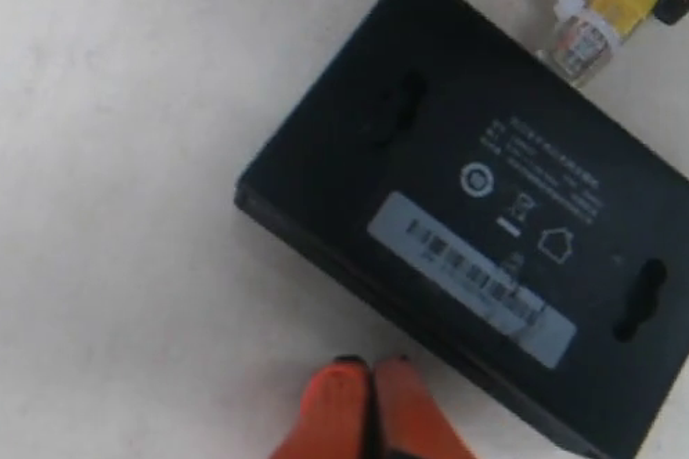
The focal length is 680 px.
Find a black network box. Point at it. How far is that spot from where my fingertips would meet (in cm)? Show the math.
Where the fingertips would meet: pixel (373, 405), depth ≈ 12.0 cm
Black network box: pixel (491, 206), depth ≈ 12.0 cm
Forward = object depth - fingertip depth = 12.0 - 12.0 = 0.0 cm
Right of the fingertips ≈ 2.1 cm
Down from the fingertips ≈ -3.5 cm
Distance = √(forward² + right² + down²) = √(0.0² + 2.1² + (-3.5)²) = 4.1 cm
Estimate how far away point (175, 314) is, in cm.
12.7
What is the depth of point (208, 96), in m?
0.134
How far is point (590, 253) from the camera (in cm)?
12.2
